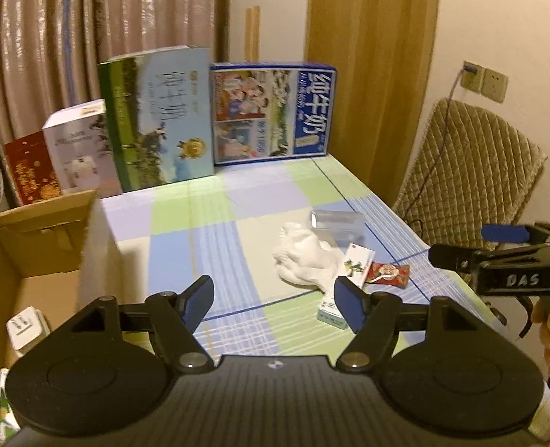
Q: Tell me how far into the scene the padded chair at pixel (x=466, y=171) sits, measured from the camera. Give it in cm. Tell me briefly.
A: Roughly 68 centimetres.
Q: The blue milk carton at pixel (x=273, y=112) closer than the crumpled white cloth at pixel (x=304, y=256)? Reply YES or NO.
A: NO.
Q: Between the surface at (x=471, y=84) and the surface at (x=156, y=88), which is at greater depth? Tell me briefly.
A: The farther one is the surface at (x=471, y=84).
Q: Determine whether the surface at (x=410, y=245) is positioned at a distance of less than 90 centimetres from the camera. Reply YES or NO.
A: YES.
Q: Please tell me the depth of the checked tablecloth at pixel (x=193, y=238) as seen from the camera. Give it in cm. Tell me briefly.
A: 43 centimetres, roughly.
